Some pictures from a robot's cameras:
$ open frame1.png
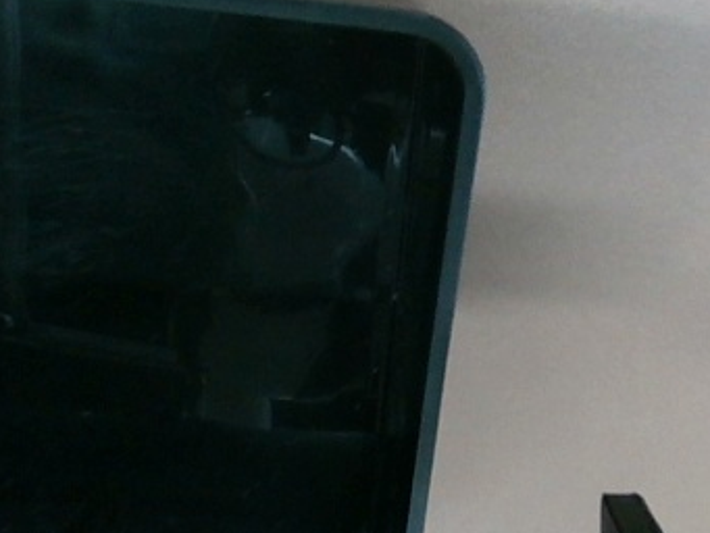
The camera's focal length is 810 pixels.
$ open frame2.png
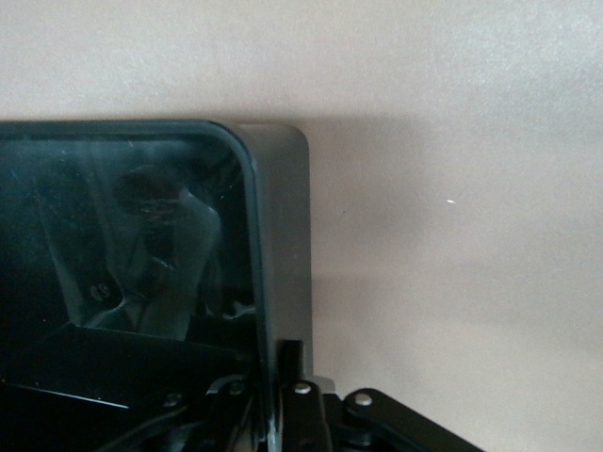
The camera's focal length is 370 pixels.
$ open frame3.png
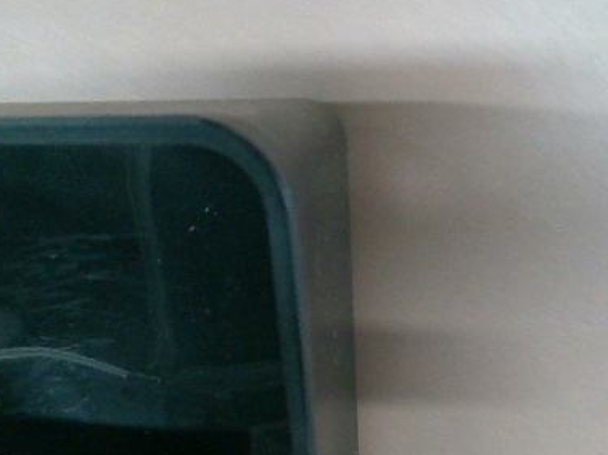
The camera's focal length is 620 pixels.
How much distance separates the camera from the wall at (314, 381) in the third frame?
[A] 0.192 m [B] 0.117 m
B
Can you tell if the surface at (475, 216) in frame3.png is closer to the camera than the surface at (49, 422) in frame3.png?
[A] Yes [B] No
A
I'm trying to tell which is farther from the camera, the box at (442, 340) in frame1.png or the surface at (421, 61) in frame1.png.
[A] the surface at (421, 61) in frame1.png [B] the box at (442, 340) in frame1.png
A
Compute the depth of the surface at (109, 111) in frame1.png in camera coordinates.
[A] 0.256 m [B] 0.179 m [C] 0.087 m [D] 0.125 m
A
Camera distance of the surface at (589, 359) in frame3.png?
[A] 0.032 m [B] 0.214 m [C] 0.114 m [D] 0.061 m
B
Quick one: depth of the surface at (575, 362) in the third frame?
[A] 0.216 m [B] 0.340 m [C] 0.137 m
A
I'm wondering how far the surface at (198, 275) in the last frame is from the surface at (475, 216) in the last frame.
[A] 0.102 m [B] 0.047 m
A
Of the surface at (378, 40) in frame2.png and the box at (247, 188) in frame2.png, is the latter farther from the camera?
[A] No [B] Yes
A
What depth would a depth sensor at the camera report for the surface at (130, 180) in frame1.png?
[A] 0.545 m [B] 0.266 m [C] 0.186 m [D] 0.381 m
B
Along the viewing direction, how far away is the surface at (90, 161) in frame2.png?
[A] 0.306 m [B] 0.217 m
B
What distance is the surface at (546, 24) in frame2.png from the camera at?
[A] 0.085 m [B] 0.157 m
B
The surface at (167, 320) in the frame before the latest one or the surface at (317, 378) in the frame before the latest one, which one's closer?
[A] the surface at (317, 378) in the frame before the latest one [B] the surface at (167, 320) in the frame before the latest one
A
